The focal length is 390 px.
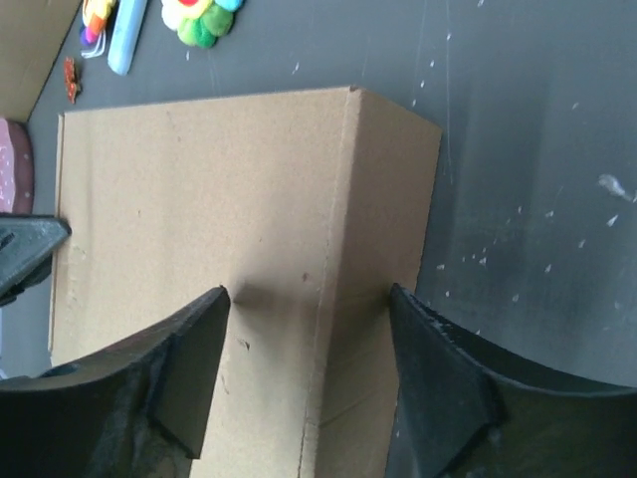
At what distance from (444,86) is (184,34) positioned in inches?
7.41

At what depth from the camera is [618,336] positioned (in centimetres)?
12.6

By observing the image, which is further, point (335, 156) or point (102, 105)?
point (102, 105)

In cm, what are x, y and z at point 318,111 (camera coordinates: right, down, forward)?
(0.0, -4.3, 12.7)

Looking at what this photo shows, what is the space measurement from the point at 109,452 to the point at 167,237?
133 mm

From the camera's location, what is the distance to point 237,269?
15.2 cm

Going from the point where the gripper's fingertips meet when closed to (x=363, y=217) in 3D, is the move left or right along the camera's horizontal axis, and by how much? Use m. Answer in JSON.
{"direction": "right", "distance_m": 0.019}

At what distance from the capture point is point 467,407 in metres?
0.076

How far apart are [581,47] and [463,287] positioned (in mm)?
94

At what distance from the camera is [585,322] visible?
0.131 meters

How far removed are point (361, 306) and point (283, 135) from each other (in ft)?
0.216

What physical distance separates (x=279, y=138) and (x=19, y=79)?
496 mm

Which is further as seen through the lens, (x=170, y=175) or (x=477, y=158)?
(x=170, y=175)

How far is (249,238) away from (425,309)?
69 mm

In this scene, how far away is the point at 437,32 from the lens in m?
0.163

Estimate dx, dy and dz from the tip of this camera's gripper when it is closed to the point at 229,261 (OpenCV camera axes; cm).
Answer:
(-3.2, -1.3, 0.7)

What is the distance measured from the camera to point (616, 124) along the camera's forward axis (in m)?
0.125

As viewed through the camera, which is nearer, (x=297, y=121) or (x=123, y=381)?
(x=123, y=381)

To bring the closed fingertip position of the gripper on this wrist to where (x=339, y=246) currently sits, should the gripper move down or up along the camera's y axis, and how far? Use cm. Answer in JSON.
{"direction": "up", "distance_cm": 1.9}

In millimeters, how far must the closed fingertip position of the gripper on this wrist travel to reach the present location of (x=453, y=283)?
60

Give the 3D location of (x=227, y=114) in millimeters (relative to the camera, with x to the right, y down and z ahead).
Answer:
(-37, -52, 157)

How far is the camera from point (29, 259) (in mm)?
271

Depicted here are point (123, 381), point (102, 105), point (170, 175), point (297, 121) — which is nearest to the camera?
point (123, 381)

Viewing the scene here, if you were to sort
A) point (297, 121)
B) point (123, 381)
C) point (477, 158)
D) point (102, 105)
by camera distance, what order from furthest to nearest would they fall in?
point (102, 105) > point (477, 158) > point (297, 121) > point (123, 381)

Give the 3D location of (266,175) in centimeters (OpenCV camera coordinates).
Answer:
(-1.9, -2.4, 14.2)

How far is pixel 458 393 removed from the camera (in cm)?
8.1

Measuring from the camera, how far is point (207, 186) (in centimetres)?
16.5
